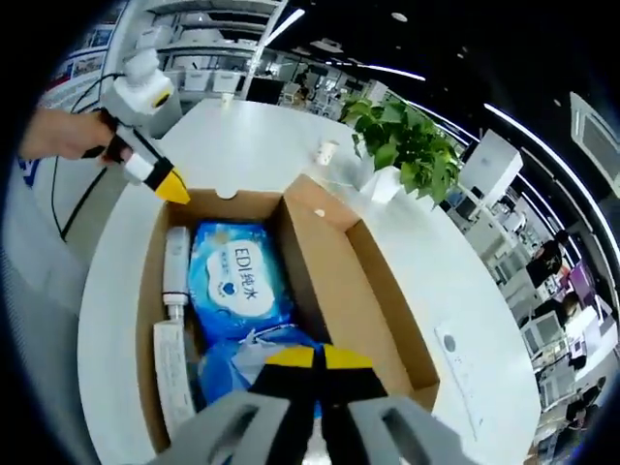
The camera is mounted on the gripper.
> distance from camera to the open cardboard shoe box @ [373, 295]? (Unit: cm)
28.9 cm
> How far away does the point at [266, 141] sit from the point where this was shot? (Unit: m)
0.607 m
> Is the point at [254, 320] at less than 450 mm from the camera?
Yes
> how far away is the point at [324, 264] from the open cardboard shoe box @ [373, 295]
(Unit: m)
0.111 m
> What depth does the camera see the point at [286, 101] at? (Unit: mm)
4067 mm
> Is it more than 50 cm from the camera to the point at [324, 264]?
No
